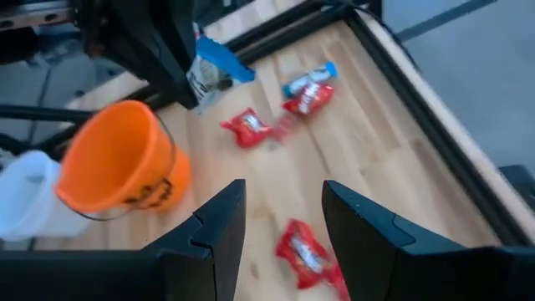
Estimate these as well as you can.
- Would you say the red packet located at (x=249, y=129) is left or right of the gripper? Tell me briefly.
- Looks like left.
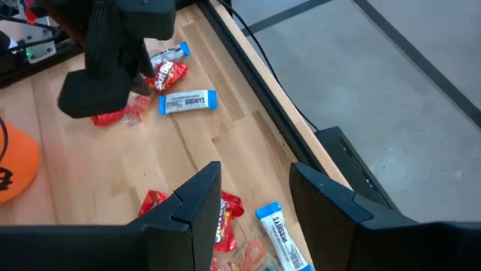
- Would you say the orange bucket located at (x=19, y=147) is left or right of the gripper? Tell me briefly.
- Looks like left.
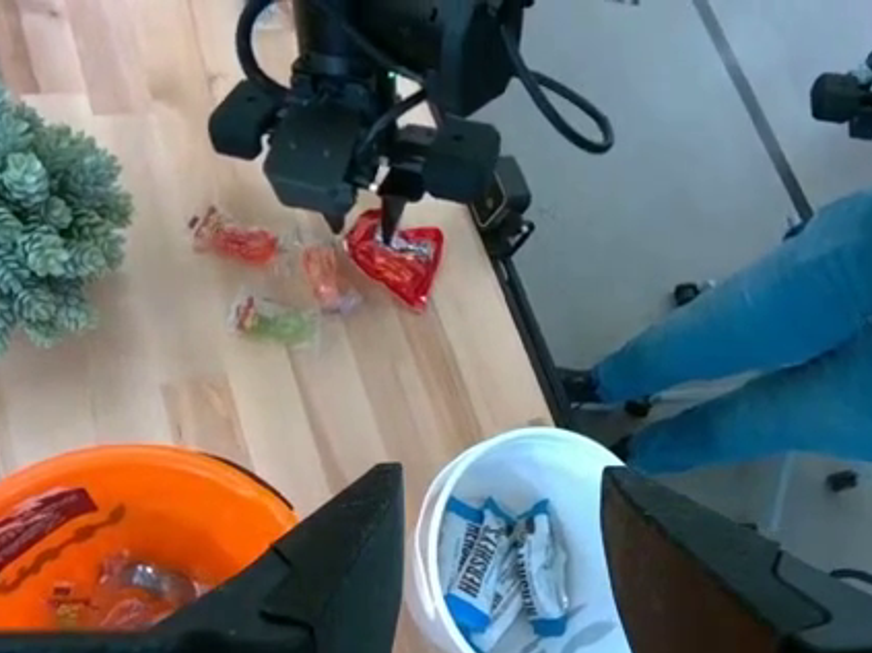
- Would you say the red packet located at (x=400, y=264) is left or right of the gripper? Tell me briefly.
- Looks like left.
